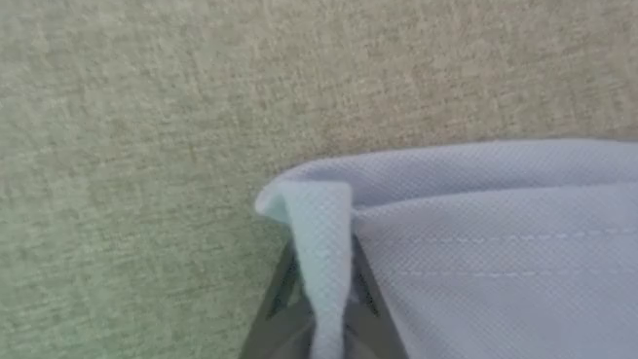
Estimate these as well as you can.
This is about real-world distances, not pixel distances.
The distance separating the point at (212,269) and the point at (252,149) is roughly 2 cm.
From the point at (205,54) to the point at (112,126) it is 2 cm.
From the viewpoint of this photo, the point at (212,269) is 9 cm away.
